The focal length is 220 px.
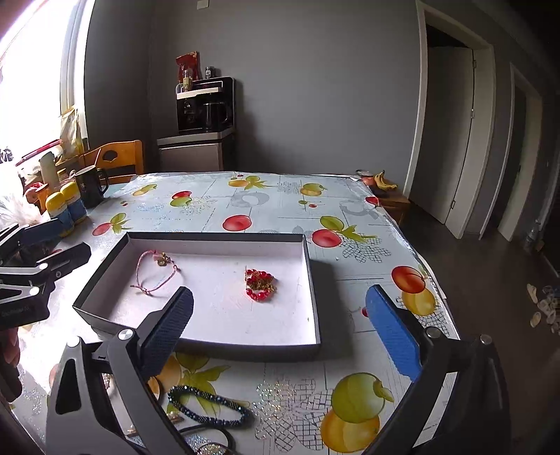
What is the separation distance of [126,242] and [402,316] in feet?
1.240

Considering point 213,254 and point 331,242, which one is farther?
point 331,242

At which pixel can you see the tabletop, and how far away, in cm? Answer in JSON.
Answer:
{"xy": [266, 207], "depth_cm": 45.8}

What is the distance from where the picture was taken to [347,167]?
55.61 inches

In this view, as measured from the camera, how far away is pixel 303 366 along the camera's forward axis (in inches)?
7.11

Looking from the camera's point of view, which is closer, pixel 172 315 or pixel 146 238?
pixel 172 315

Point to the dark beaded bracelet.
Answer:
[210,406]

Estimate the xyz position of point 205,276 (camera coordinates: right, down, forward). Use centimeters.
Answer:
(-9.8, 6.4, 28.1)

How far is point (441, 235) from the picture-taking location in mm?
1656

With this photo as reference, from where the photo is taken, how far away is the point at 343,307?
0.797ft

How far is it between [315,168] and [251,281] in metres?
1.302

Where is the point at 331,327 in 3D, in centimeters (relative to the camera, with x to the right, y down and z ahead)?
(6.1, 11.0, 22.0)

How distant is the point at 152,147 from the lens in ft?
4.576

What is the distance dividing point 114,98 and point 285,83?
3.635 ft

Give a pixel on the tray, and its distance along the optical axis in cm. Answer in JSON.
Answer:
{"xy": [292, 297], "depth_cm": 25.5}

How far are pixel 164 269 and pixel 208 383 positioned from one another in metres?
0.185

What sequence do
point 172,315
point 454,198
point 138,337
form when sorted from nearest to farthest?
point 138,337
point 172,315
point 454,198

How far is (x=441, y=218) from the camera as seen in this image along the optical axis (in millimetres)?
1893

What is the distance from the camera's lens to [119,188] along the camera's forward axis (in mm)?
586

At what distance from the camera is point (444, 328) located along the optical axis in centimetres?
19.4
